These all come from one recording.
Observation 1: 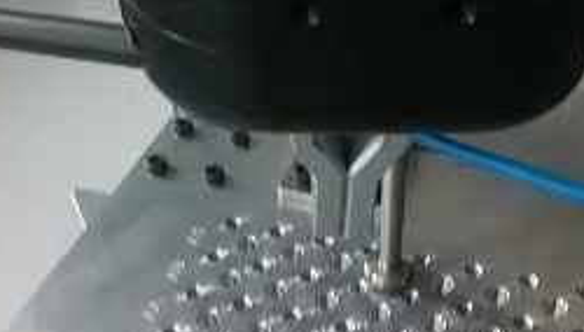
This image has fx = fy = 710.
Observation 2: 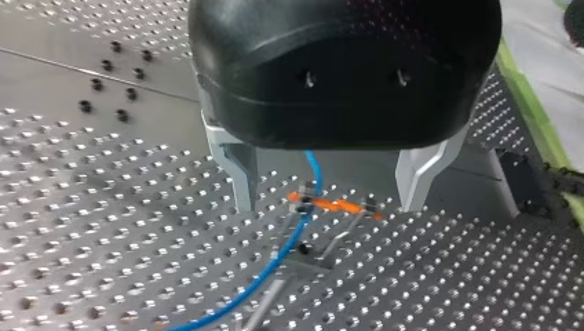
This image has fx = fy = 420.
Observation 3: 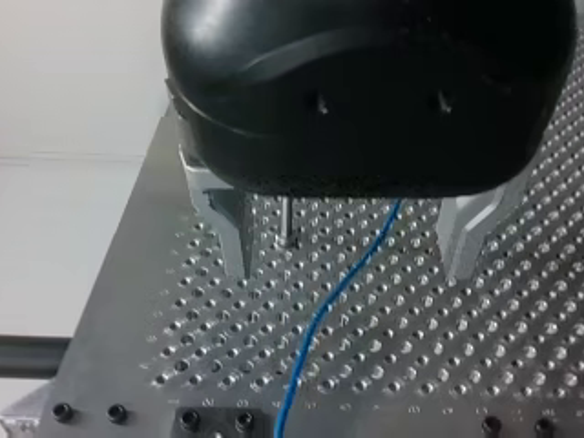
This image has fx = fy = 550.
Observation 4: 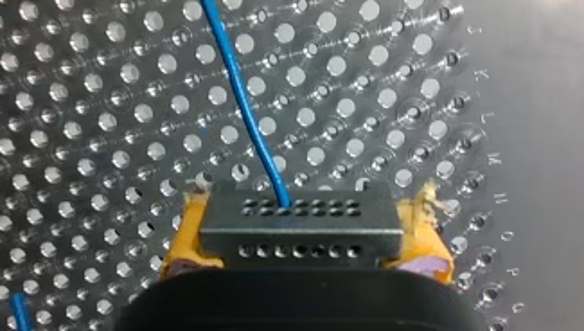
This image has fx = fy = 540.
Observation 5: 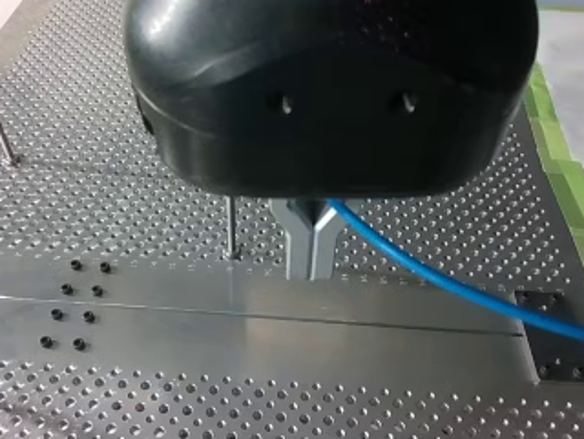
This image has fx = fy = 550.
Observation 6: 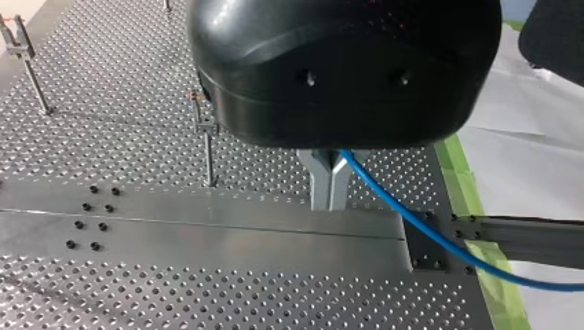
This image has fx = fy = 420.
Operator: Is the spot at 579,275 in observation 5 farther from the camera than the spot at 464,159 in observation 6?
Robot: No.
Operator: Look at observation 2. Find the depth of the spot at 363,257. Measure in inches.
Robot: 14.5
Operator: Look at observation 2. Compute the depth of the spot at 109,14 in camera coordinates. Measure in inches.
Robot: 17.8
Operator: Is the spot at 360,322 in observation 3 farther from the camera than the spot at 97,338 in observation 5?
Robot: No.
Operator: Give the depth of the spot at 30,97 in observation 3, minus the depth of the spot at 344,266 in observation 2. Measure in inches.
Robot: 46.0
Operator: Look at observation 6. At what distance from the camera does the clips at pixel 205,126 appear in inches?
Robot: 21.5
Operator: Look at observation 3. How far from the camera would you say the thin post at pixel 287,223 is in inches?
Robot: 16.5
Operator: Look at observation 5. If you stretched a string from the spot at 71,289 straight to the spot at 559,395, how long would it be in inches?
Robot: 18.3
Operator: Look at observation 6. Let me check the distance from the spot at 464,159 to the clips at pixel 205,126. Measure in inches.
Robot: 17.7
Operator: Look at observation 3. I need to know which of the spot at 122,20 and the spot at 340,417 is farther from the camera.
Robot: spot at 122,20
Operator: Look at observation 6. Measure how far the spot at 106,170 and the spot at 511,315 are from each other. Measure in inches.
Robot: 23.4
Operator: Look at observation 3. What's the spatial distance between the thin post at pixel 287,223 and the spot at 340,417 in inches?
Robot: 6.1
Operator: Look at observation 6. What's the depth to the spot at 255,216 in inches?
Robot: 23.6
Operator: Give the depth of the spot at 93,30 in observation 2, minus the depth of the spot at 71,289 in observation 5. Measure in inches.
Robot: -4.5
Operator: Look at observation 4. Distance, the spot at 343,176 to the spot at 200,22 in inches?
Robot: 4.0
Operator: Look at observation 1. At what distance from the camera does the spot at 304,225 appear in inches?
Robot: 11.8
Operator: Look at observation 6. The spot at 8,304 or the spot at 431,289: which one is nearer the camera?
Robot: spot at 8,304
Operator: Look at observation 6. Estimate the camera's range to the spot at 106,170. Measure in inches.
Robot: 24.4
